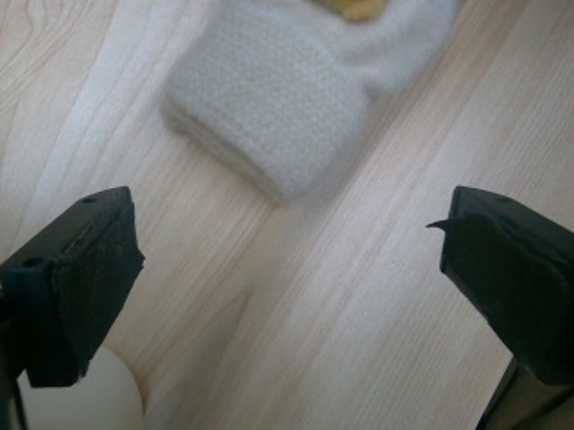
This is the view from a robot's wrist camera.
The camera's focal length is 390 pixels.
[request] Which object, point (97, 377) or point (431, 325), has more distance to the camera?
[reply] point (431, 325)
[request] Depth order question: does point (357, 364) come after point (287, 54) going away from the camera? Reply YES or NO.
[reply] YES
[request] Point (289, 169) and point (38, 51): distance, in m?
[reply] about 0.131 m
